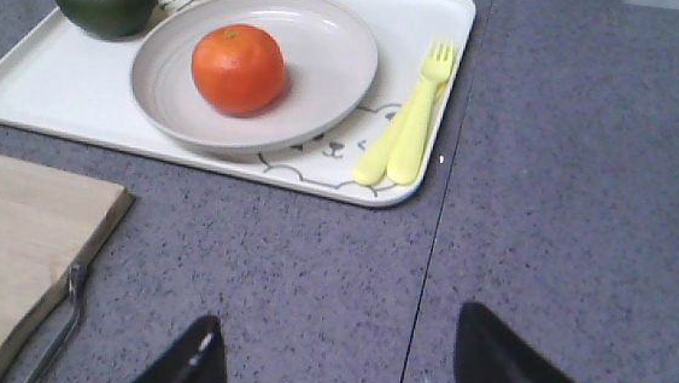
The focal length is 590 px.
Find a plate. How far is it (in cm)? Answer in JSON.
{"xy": [327, 42], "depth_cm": 52.8}
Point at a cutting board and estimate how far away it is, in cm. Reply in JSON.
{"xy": [27, 218], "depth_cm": 39.6}
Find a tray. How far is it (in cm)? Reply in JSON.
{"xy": [62, 85], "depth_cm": 50.6}
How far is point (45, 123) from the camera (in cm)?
47.4
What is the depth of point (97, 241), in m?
0.390
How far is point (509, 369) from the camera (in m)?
0.088
